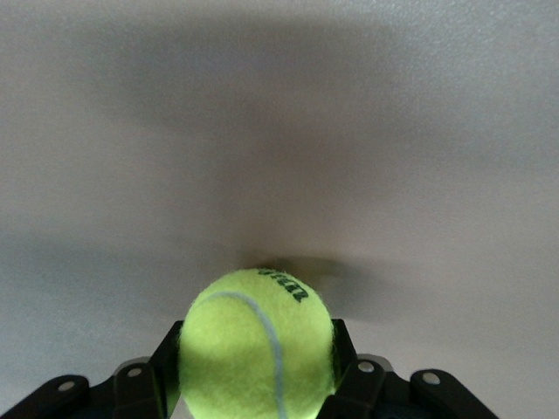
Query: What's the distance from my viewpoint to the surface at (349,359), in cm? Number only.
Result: 12.0
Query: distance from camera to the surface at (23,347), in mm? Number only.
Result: 209
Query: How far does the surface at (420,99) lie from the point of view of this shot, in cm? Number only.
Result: 12.0
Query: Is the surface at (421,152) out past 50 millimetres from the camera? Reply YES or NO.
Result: YES
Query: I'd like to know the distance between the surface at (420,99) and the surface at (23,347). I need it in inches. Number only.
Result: 10.3
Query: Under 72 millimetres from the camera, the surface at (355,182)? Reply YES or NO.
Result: NO
